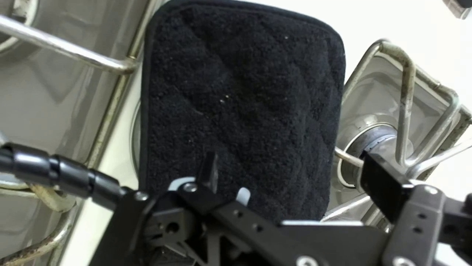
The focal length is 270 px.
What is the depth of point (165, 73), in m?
0.163
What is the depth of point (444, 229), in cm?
11.4
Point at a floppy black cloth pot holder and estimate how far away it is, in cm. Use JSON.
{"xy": [245, 65], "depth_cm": 16.9}
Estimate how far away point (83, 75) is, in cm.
17.9
